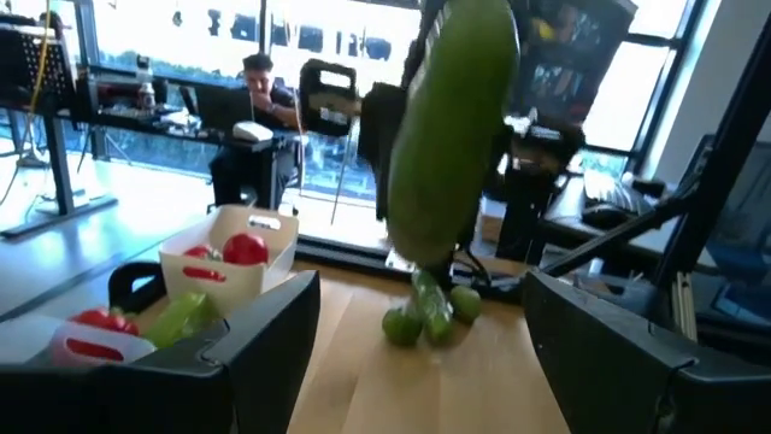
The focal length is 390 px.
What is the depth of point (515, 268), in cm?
77.7
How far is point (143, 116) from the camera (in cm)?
204.1
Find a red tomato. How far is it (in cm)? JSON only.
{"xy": [245, 252], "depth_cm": 57.1}
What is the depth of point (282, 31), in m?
3.14
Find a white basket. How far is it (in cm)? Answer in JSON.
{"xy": [242, 282], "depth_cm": 48.7}
